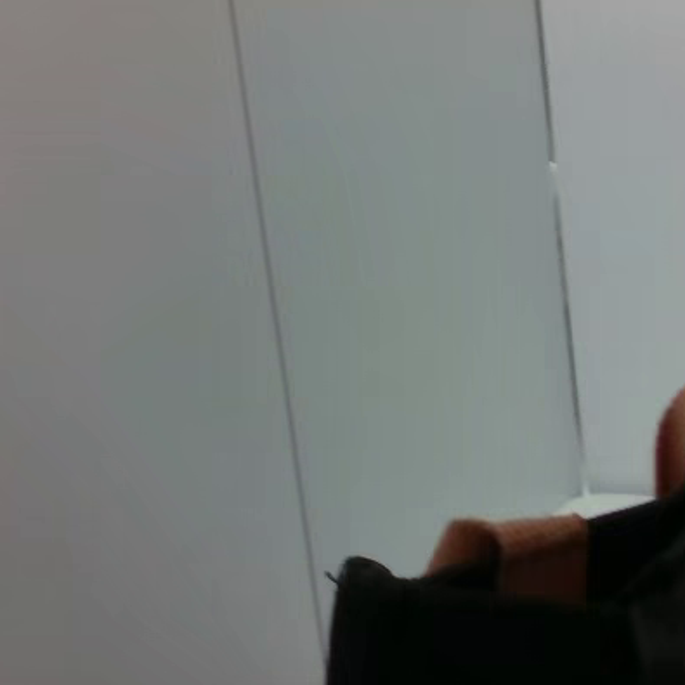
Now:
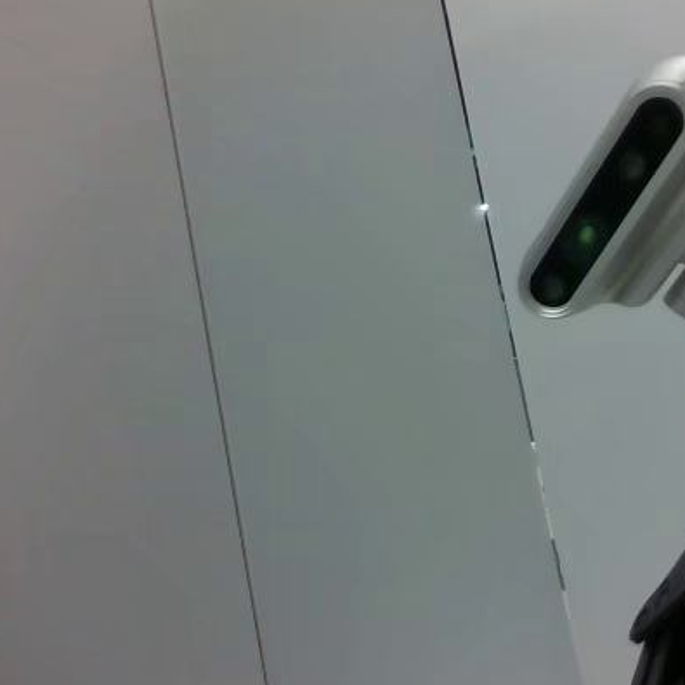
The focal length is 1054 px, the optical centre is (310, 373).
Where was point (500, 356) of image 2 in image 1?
[527, 49]
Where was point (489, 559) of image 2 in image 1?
[496, 264]
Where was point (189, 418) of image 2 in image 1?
[206, 85]
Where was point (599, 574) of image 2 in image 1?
[600, 286]
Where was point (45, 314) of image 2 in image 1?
out of view
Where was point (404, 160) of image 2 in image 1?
out of view
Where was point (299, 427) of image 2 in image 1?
[318, 107]
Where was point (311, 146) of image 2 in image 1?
out of view
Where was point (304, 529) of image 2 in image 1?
[319, 218]
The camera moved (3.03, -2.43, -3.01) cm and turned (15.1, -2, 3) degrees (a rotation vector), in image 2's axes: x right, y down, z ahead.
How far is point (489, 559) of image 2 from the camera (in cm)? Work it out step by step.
In image 1: (496, 264)
Lens distortion: small
Without the rotation = (496, 264) rotated by (-15.1, 2, -3) degrees = (537, 533)
Disparity in x = 537 − 489 = 48 px
Pixels from centre = 537 − 310 = 227 px
Depth = (focal length × move right − pixels from centre × move ahead) ÷ disparity = (1054 × 3.03 − 227 × (-3.01)) ÷ 48 = (3193.62 − (-683.27)) ÷ 48 = 3876.89 ÷ 48 = 80.8 cm
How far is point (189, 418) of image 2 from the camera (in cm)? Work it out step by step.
In image 1: (206, 85)
Lens distortion: small
Without the rotation = (206, 85) rotated by (-15.1, 2, -3) degrees = (239, 375)
Disparity in x = 239 − 189 = 50 px
Pixels from centre = 239 − 310 = -71 px
Depth = (focal length × move right − pixels from centre × move ahead) ÷ disparity = (1054 × 3.03 − (-71) × (-3.01)) ÷ 50 = (3193.62 − 213.71) ÷ 50 = 2979.91 ÷ 50 = 59.6 cm
